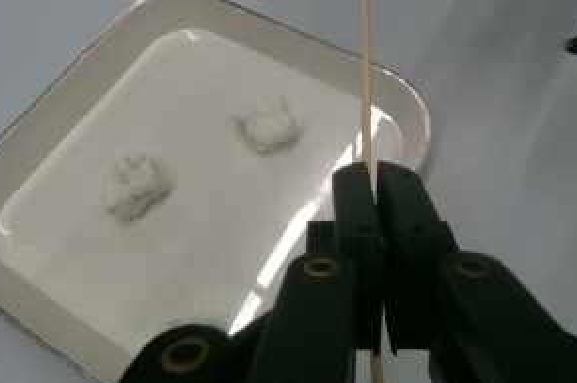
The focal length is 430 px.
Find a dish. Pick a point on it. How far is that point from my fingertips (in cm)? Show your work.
Where the fingertips would meet: at (364, 202), depth ~ 11.4 cm
Dish: at (93, 279), depth ~ 16.3 cm
Ahead = object depth - fingertip depth = 16.3 - 11.4 = 4.9 cm
Right of the fingertips ~ -9.9 cm
Down from the fingertips ~ 3.3 cm
Straight-line distance = sqrt(ahead**2 + right**2 + down**2) = sqrt(4.9**2 + (-9.9)**2 + 3.3**2) = 11.5 cm
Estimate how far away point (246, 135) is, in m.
0.18
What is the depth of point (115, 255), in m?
0.17
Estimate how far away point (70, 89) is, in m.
0.18
